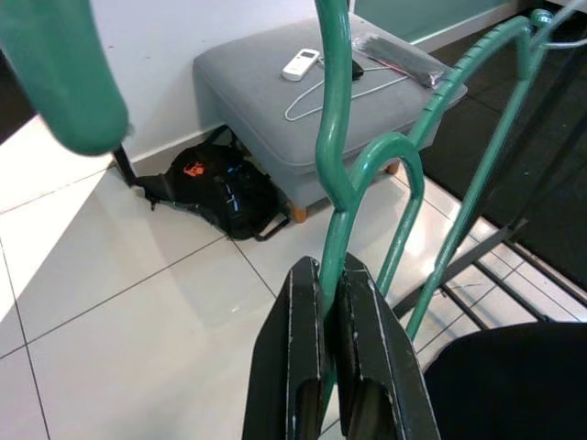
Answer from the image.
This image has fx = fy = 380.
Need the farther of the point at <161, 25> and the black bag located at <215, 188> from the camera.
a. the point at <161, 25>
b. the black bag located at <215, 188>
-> b. the black bag located at <215, 188>
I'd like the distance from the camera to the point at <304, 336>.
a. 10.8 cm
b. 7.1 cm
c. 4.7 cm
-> b. 7.1 cm
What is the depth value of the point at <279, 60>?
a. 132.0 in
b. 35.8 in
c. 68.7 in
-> b. 35.8 in
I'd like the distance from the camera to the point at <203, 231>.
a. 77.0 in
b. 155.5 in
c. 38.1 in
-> c. 38.1 in
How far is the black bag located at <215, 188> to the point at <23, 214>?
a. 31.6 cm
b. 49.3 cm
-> b. 49.3 cm
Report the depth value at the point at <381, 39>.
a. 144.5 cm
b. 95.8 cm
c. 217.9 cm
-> b. 95.8 cm
